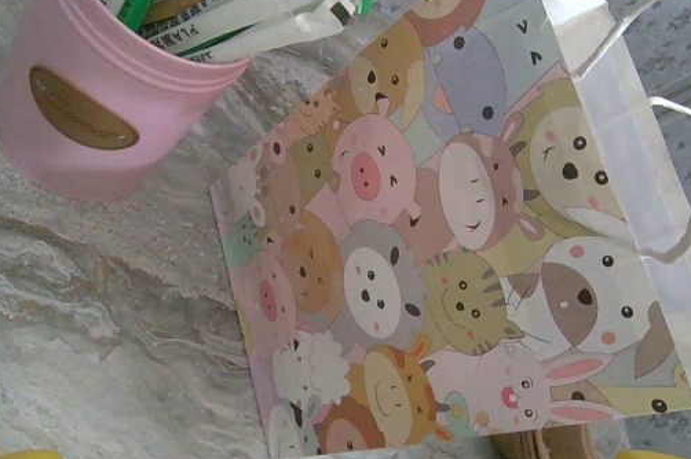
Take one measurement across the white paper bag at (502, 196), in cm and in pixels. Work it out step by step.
Actual span ≈ 28.8 cm
Edge pixels: (225, 258), (669, 159)
Apparent span = sqrt((669 - 225)^2 + (258 - 159)^2) = 455 px
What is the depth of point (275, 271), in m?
0.362
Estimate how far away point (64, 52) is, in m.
0.244
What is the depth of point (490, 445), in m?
0.544
